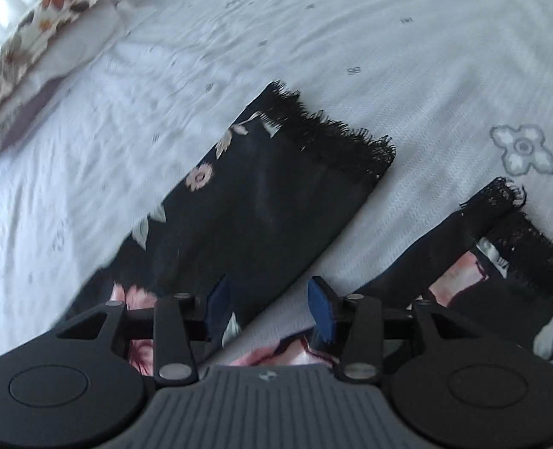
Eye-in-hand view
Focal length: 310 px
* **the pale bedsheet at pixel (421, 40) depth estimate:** 21cm.
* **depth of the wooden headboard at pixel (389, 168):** Not in view.
